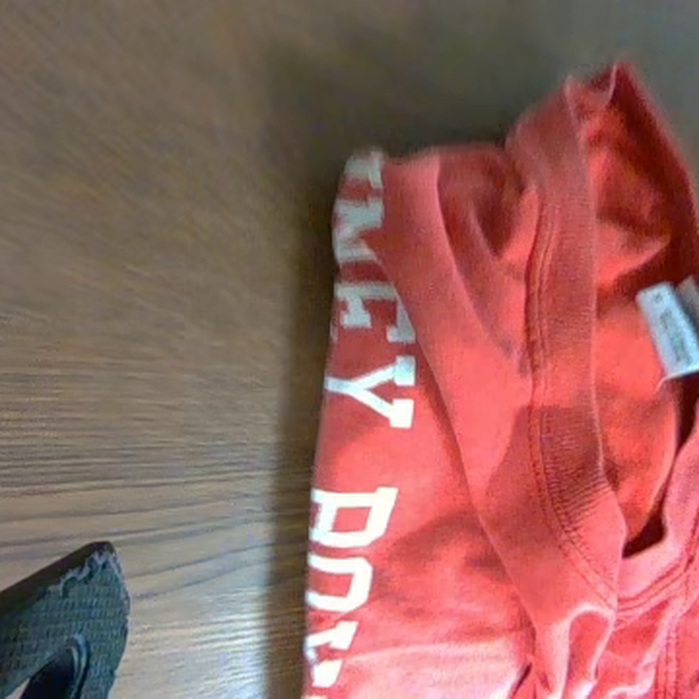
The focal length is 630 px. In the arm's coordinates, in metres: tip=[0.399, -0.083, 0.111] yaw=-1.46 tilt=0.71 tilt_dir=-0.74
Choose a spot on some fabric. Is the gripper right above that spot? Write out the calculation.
Fabric: at (525, 542)
Where the gripper would land: (218, 453)
Offset right in the picture: about 0.083 m
Offset up in the picture: about -0.029 m
Picture right, in the arm's axes = (cos(yaw), sin(yaw)) = (cos(-1.46), sin(-1.46)) = (0.111, -0.994)
Picture up, in the arm's axes = (-sin(yaw), cos(yaw)) = (0.994, 0.111)
Move = offset right * picture right + offset up * picture up = 0.083 * (0.111, -0.994) + (-0.029) * (0.994, 0.111) = (-0.020, -0.086) m
New position = tip + move = (0.399, -0.083) + (-0.020, -0.086) = (0.379, -0.169) m
Length of the move = sqrt((-0.020)^2 + (-0.086)^2) = 0.088 m
Lined up (within 0.02 m)? 0.088 >= 0.02, so no
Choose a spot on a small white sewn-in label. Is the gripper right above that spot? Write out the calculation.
Small white sewn-in label: at (672, 331)
Where the gripper would land: (218, 453)
Offset right in the picture: about 0.148 m
Offset up in the picture: about 0.040 m
Picture right, in the arm's axes = (cos(yaw), sin(yaw)) = (cos(-1.46), sin(-1.46)) = (0.111, -0.994)
Picture up, in the arm's axes = (-sin(yaw), cos(yaw)) = (0.994, 0.111)
Move = offset right * picture right + offset up * picture up = 0.148 * (0.111, -0.994) + 0.040 * (0.994, 0.111) = (0.056, -0.143) m
New position = tip + move = (0.399, -0.083) + (0.056, -0.143) = (0.455, -0.226) m
Length of the move = sqrt(0.056^2 + (-0.143)^2) = 0.154 m
Lined up (within 0.02 m)? 0.154 >= 0.02, so no
